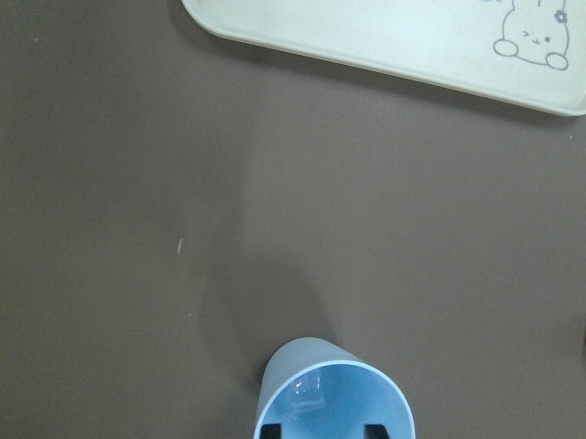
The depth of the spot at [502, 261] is thirty centimetres.
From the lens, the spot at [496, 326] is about thirty centimetres away.
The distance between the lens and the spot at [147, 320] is twenty-six centimetres.
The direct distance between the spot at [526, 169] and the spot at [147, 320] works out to twenty-eight centimetres.
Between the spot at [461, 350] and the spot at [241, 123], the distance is twenty-one centimetres.
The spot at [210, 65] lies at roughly twenty-seven centimetres from the camera.
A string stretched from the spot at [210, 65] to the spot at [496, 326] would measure twenty-six centimetres.
